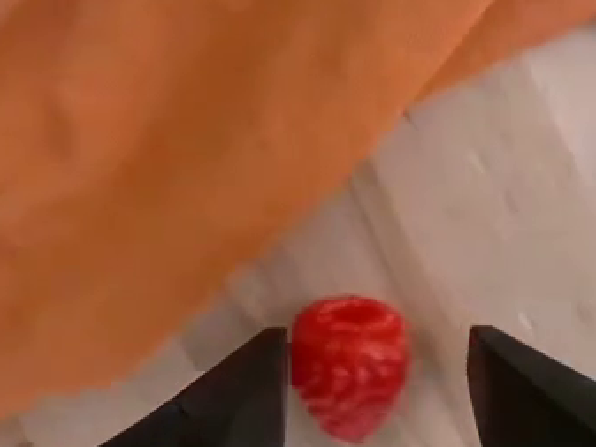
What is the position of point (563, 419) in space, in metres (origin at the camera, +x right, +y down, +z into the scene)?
(0.033, 0.024, 0.068)

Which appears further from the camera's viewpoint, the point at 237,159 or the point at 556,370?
the point at 237,159

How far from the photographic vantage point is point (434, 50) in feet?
0.317

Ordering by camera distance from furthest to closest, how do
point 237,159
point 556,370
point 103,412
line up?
point 103,412 > point 237,159 > point 556,370

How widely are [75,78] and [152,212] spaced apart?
1.27 inches

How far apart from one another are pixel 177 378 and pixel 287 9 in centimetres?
7.8

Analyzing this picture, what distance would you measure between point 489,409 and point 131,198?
0.250 ft

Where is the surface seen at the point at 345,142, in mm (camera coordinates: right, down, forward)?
(9, -14, 101)

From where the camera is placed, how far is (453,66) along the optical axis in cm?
10.4

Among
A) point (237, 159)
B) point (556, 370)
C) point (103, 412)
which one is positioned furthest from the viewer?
point (103, 412)

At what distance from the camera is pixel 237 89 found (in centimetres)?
10.8

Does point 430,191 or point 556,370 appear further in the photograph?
point 430,191

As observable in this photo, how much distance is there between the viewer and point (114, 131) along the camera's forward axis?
0.385 feet

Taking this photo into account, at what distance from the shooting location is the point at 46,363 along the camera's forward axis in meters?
0.120

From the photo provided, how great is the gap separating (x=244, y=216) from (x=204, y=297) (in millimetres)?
19

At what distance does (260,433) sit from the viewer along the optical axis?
0.081 m

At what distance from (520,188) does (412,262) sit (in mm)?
25

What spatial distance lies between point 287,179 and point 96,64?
1.83 inches

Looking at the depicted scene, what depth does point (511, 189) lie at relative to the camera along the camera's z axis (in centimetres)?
11.0

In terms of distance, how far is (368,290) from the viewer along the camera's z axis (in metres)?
0.116

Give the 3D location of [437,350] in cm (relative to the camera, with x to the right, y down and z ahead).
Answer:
(2.8, 2.6, 11.4)

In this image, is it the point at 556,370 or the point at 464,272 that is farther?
the point at 464,272

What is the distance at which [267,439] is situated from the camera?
8.4 centimetres
